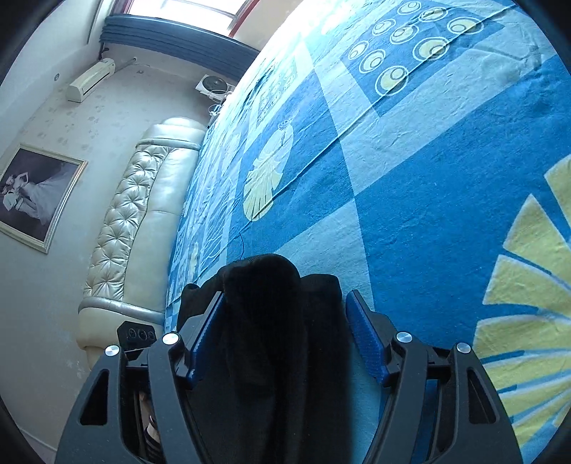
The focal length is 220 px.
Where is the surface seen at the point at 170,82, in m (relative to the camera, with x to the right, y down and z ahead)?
(-1.555, -2.072, 2.011)

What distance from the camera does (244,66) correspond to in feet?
6.852

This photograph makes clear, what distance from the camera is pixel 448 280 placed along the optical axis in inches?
2.89

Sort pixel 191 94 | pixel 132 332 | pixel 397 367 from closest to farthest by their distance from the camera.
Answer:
pixel 397 367
pixel 132 332
pixel 191 94

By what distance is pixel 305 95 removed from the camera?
0.788 ft

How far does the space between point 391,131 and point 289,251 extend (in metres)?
0.121

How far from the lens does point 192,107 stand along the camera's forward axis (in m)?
2.047

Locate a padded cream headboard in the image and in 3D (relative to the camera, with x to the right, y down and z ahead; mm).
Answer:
(143, 214), at (-910, -156, 1150)

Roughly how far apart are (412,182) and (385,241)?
0.035 meters

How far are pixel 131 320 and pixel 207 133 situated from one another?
4.714 feet

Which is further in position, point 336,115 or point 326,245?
point 336,115

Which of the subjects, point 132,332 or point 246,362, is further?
point 132,332

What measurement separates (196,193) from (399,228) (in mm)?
1067

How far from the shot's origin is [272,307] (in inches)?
5.01

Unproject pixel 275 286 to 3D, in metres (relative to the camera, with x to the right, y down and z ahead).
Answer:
(-0.008, 0.028, 0.128)

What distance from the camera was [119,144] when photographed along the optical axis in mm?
1413

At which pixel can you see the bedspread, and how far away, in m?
(428, 214), 0.088 m

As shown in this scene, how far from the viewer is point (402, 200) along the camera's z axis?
0.103 metres

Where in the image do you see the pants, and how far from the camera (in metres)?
(264, 303), 0.128 metres

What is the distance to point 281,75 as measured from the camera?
0.380 meters
